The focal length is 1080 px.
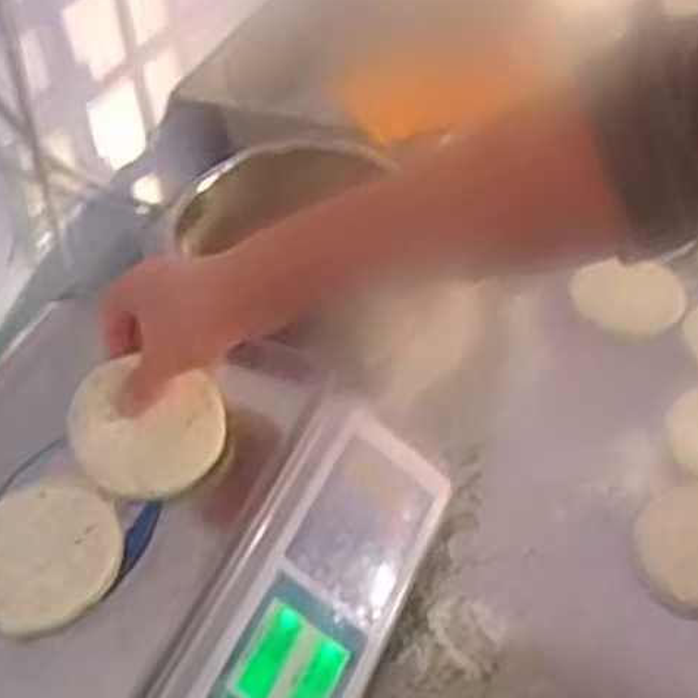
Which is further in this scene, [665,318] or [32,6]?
[665,318]

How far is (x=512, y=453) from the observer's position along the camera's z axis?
2.713 ft

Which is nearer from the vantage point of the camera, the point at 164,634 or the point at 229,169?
the point at 164,634

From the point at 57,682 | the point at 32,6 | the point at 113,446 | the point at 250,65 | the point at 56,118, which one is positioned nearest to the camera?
the point at 57,682

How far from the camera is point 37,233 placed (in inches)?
33.36

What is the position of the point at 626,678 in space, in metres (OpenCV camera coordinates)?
(0.180, 0.213, 0.696)

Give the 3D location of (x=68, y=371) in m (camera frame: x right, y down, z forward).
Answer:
(-0.196, 0.016, 0.764)

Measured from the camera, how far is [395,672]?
71.0 centimetres

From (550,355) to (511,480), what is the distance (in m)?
0.109

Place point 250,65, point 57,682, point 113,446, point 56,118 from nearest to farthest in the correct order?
point 57,682
point 113,446
point 56,118
point 250,65

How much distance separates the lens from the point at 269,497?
704mm

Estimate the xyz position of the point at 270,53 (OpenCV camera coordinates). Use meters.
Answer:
(-0.080, -0.301, 1.096)

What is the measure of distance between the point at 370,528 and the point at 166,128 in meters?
0.453

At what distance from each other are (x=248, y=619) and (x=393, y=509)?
0.450 ft

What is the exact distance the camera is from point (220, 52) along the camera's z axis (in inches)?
40.55

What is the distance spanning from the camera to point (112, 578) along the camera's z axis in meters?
0.654

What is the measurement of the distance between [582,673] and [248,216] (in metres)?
0.445

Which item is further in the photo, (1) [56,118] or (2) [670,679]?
(1) [56,118]

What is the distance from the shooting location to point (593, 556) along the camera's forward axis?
762 millimetres

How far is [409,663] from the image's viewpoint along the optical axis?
0.713 meters

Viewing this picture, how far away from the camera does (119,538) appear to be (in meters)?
0.668

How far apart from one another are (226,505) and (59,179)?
1.017ft

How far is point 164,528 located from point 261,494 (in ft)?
0.216
